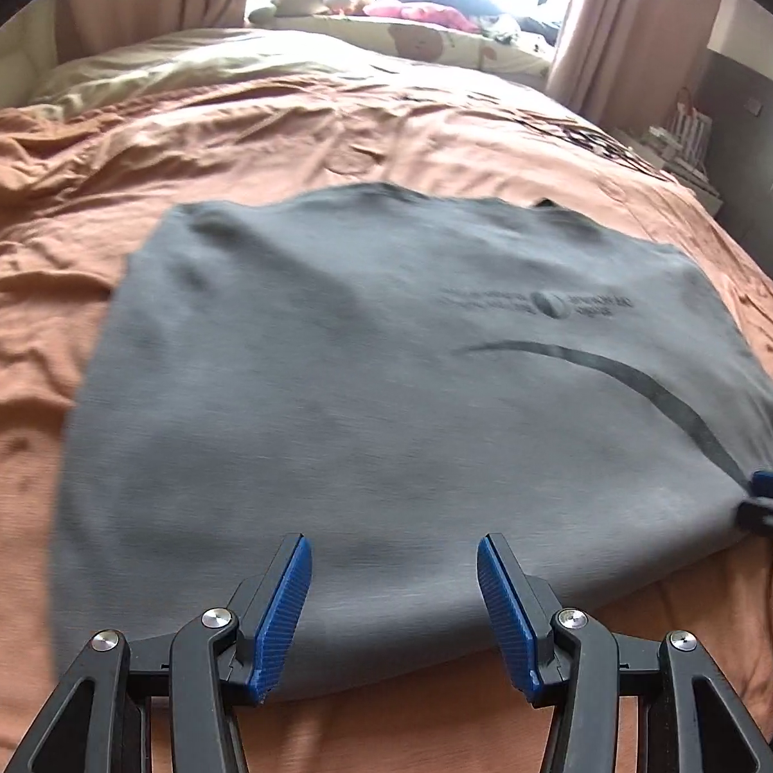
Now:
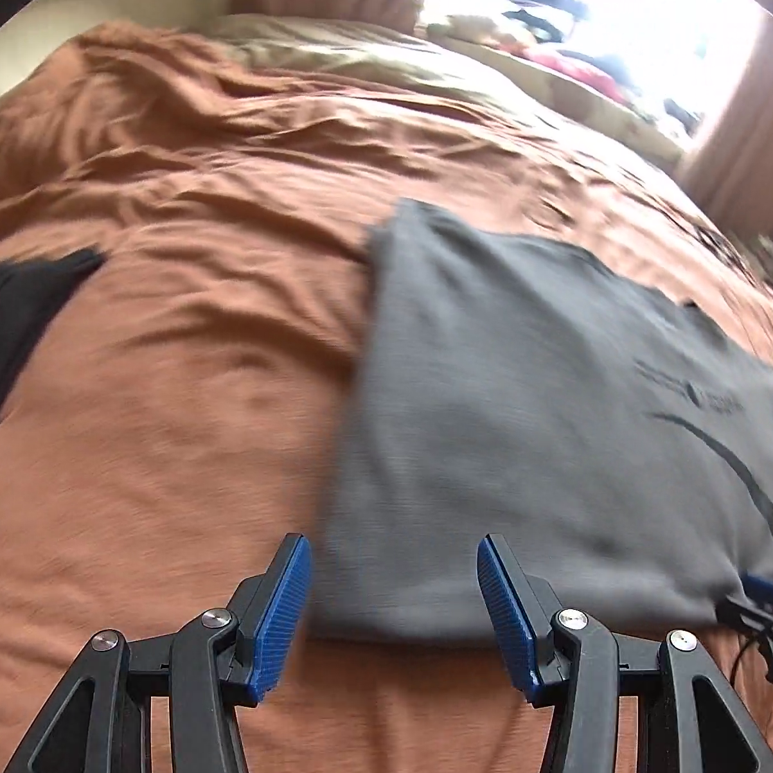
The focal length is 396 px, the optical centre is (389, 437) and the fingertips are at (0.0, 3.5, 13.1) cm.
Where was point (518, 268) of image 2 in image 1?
[281, 236]
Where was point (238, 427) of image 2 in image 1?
[8, 515]
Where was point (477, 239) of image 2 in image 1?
[238, 221]
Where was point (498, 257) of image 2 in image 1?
[258, 232]
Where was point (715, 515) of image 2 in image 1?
[591, 450]
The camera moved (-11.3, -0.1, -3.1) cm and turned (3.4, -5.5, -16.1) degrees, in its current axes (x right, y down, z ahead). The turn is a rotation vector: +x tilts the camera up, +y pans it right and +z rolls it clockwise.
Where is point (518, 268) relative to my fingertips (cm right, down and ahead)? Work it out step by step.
In image 1: (281, 236)
Lens distortion: too large to triangulate
Depth by eye ≈ 28.1 cm
Right of the camera ≈ 10.2 cm
Down from the camera ≈ -13.3 cm
From the fingertips = (right, down, depth) − fingertips = (10.2, -13.3, 28.1) − (0.0, 3.5, 13.1) = (10.2, -16.8, 15.0) cm
Would the fingertips close on that exact spot? no
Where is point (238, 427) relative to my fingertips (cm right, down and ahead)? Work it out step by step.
In image 1: (8, 515)
Lens distortion: too large to triangulate
Depth by eye ≈ 17.5 cm
Right of the camera ≈ -7.1 cm
Down from the camera ≈ -0.4 cm
From the fingertips = (right, down, depth) − fingertips = (-7.1, -0.4, 17.5) − (0.0, 3.5, 13.1) = (-7.1, -3.9, 4.4) cm
Would the fingertips close on that exact spot? no
